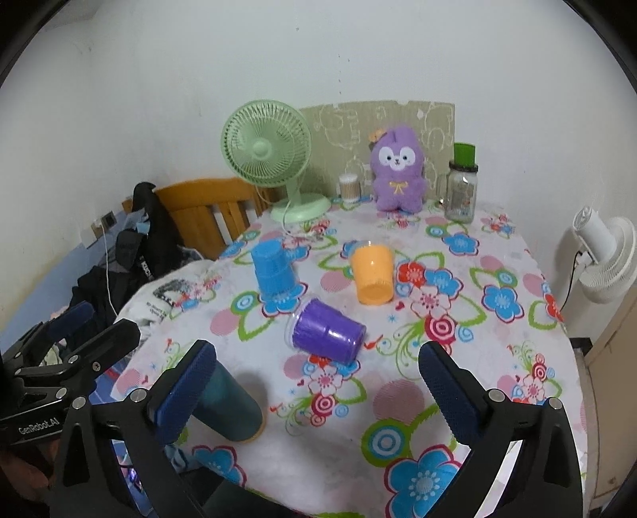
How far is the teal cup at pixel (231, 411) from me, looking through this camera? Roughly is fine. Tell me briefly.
About 7in from the camera.
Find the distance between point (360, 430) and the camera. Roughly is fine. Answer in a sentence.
That's 9in.
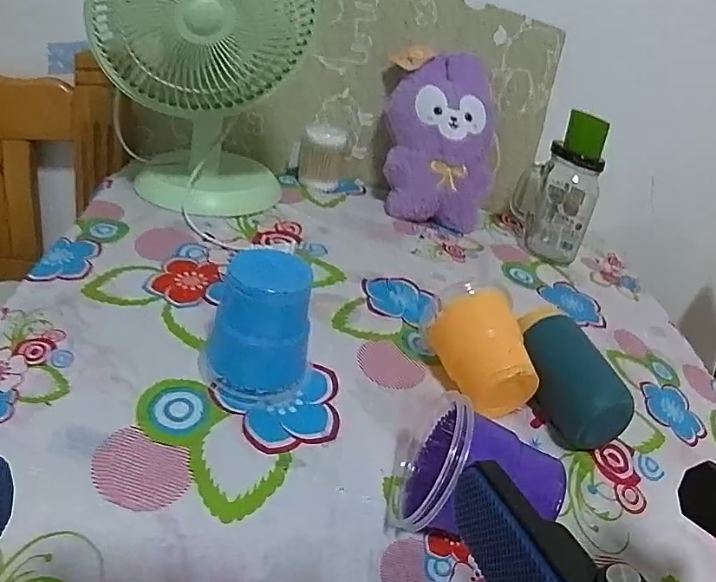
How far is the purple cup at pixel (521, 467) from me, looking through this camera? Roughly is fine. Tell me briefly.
About 10in from the camera.
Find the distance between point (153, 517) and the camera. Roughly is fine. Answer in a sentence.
That's 9in.
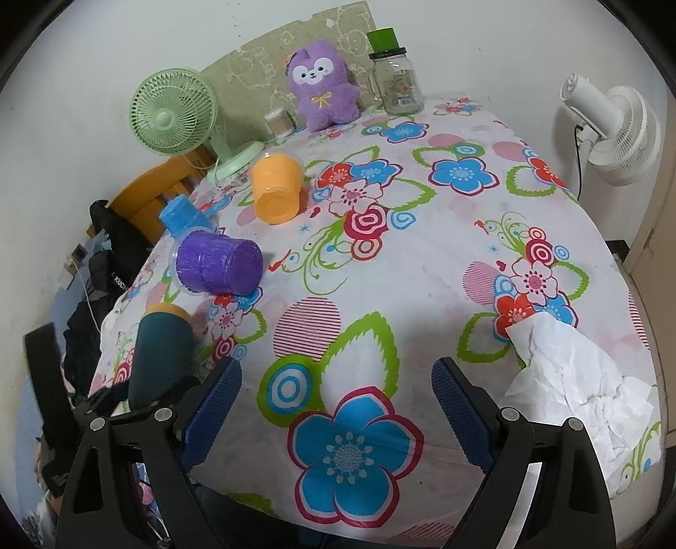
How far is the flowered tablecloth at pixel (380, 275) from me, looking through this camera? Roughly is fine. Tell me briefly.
About 8in from the camera.
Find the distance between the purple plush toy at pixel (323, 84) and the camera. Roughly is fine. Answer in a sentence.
That's 16in.
